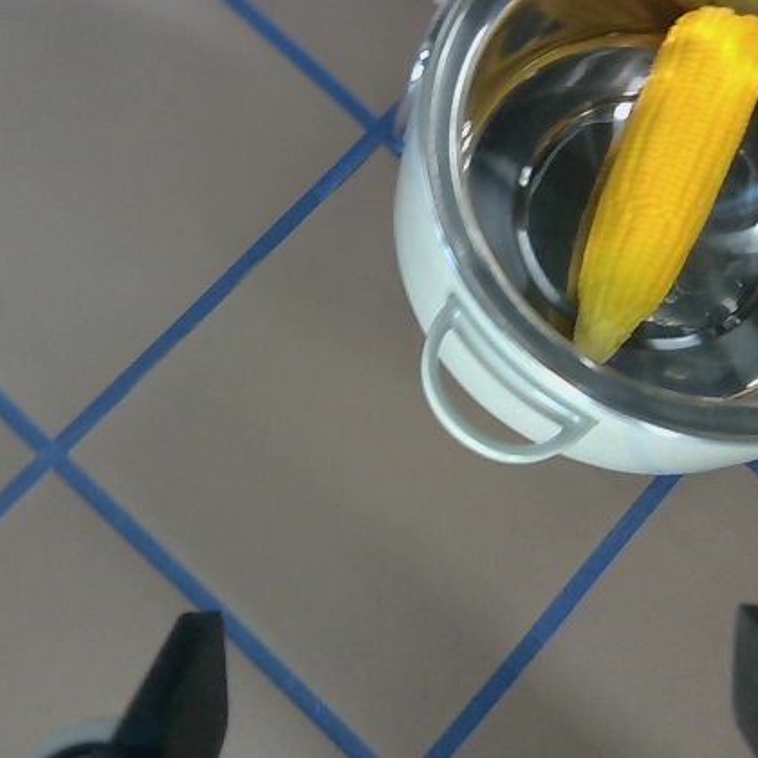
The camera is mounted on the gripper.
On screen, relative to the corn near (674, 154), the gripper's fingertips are lower.
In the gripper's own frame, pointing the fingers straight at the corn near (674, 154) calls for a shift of 0.11m right and 0.11m up.
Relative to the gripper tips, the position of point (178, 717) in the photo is lower.
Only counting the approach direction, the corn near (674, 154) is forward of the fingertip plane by 0.22m.
